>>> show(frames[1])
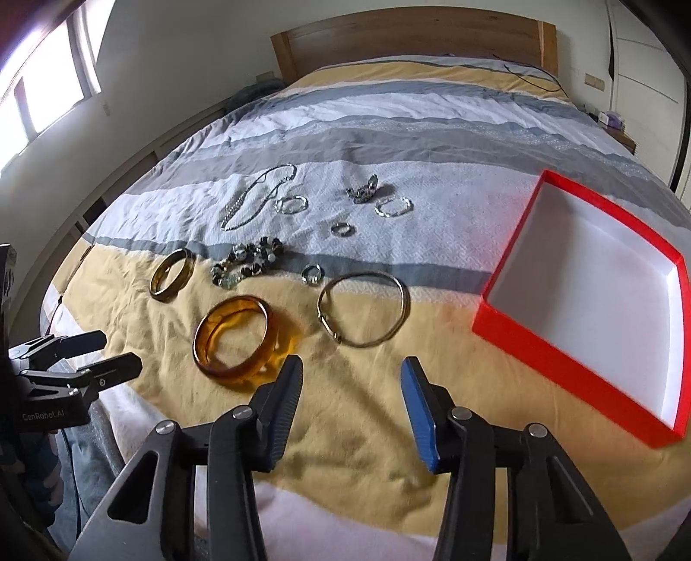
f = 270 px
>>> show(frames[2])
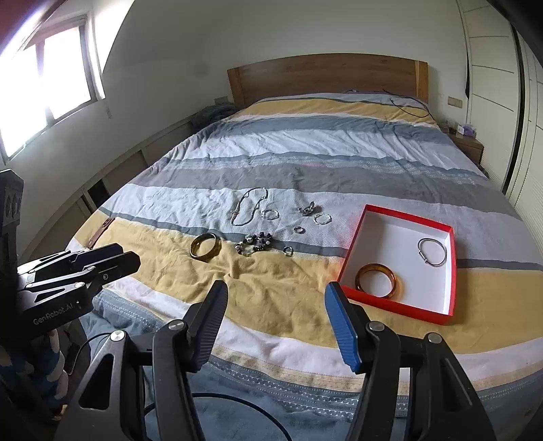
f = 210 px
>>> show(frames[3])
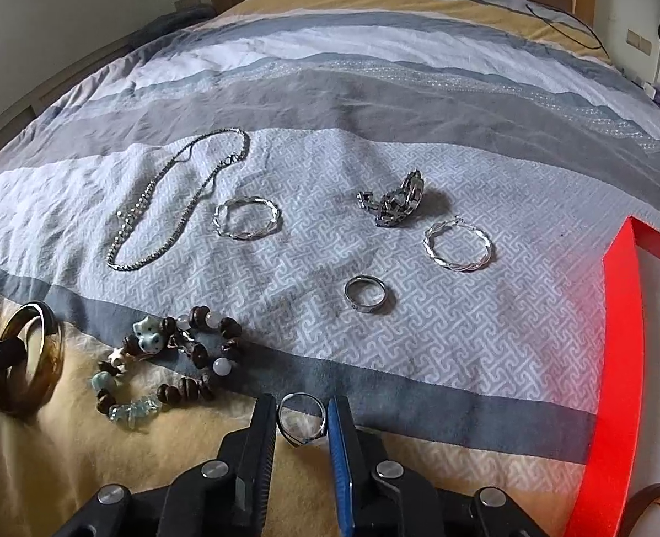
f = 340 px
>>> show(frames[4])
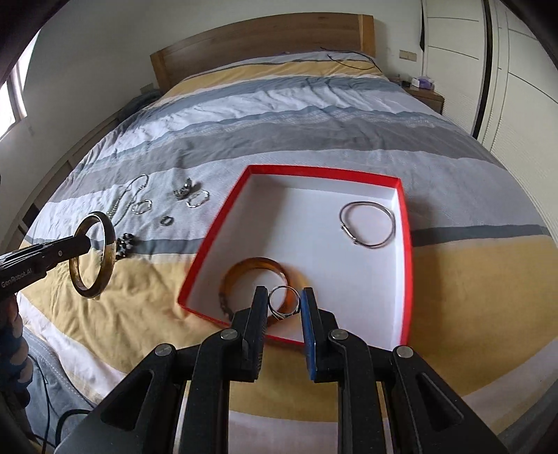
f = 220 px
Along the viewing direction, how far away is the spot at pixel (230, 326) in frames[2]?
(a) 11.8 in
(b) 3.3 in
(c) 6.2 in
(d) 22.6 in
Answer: a
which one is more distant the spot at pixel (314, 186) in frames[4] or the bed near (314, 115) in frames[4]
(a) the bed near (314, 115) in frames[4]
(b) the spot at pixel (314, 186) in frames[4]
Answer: a
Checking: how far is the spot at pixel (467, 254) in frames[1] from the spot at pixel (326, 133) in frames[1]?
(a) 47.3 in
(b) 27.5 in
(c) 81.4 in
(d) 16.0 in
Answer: d
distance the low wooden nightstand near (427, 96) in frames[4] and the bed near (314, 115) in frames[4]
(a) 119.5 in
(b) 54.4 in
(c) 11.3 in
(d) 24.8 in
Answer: b
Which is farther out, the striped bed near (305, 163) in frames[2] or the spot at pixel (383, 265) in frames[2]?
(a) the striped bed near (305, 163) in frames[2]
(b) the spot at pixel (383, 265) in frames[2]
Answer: a
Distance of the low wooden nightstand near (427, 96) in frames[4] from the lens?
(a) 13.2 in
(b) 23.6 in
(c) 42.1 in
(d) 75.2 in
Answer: c
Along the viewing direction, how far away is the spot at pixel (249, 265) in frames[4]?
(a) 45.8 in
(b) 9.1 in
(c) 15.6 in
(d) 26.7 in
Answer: b
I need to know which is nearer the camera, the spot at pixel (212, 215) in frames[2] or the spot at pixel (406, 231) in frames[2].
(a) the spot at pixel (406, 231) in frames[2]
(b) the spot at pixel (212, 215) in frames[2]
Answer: a
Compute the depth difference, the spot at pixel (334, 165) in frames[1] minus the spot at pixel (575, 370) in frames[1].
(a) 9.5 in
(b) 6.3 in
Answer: a
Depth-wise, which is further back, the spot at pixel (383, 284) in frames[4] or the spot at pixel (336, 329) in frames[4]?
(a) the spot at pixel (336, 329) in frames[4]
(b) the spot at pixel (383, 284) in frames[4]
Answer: b
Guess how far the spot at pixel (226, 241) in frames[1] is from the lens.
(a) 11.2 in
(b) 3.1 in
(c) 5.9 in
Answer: a
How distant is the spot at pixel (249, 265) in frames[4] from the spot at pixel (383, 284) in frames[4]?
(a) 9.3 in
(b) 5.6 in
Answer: b
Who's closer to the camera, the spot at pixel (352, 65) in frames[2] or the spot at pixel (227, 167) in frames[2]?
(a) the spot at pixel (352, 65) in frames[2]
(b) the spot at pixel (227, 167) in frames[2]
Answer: b
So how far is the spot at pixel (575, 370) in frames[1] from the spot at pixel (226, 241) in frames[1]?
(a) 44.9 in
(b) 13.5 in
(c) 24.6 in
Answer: b
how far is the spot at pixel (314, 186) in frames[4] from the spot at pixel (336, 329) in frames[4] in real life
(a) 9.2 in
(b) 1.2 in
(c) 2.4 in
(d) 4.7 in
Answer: a
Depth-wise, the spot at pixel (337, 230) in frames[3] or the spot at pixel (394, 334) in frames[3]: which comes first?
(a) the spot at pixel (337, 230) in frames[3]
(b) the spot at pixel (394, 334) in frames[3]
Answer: b
